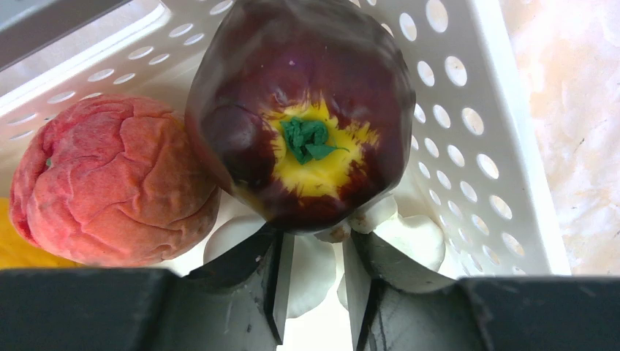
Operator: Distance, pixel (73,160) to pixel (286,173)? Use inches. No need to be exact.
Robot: 3
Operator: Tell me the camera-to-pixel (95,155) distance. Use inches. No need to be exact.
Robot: 4
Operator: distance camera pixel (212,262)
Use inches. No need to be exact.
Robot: 3
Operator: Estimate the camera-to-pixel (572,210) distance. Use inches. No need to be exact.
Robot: 8
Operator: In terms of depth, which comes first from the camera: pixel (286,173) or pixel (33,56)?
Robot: pixel (286,173)
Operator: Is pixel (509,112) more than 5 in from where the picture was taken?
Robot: no
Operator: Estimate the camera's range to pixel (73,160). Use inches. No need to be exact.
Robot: 4
